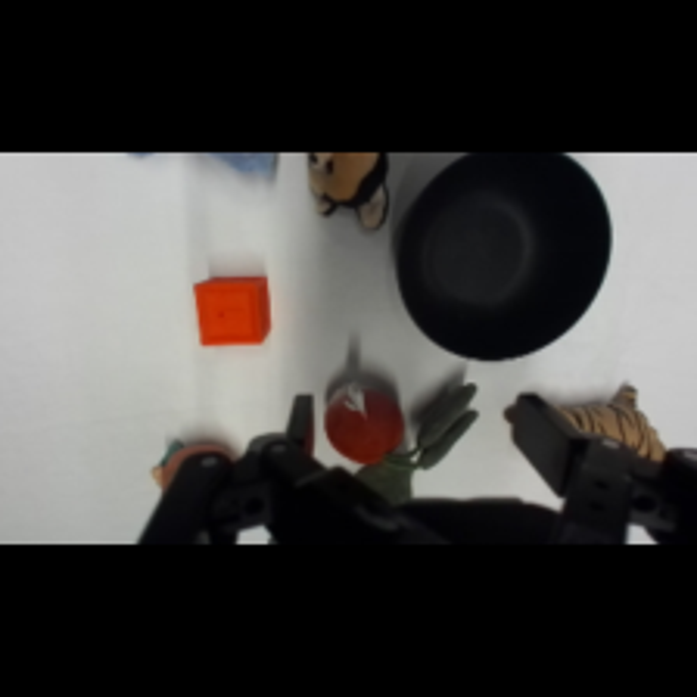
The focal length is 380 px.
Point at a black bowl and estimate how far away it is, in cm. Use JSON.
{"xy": [502, 256], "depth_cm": 36.7}
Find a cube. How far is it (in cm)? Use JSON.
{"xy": [231, 309], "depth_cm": 33.1}
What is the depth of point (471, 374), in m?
0.41
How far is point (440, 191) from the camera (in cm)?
32.3
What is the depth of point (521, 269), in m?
0.37
